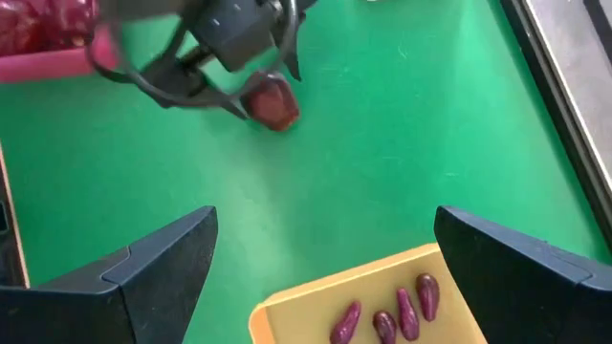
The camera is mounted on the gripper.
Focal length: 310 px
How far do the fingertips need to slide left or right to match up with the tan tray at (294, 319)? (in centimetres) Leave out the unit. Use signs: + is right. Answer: -2.7
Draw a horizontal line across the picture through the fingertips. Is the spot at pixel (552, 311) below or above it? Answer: below
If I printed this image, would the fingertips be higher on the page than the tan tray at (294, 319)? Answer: yes
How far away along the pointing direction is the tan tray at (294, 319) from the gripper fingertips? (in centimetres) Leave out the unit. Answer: 19.9
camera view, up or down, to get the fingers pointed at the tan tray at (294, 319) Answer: down
